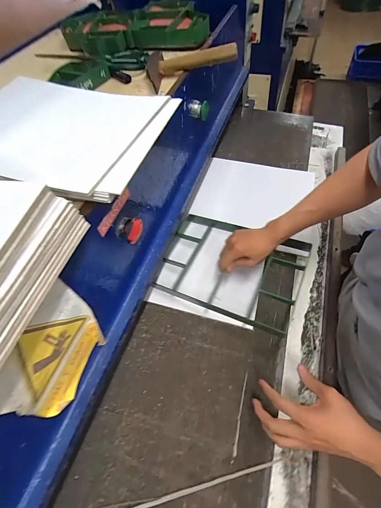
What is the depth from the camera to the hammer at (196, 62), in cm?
48.9
